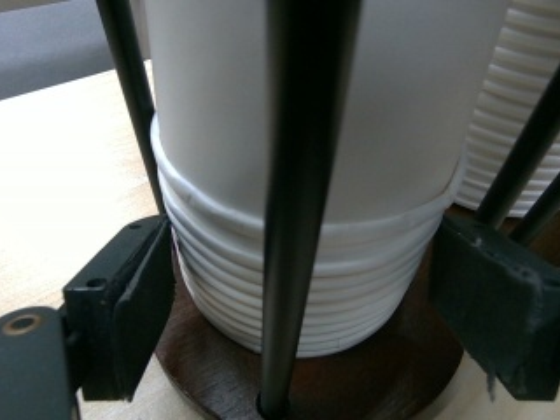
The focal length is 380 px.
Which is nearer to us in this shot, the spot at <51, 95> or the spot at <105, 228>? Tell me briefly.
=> Looks like the spot at <105, 228>.
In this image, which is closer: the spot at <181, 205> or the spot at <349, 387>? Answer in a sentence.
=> The spot at <181, 205> is nearer the lens.
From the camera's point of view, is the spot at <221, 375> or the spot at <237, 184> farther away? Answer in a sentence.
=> The more distant is the spot at <221, 375>.
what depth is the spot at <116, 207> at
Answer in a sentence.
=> It's 0.158m away.
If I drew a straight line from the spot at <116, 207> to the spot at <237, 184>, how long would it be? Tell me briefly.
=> About 0.117m.
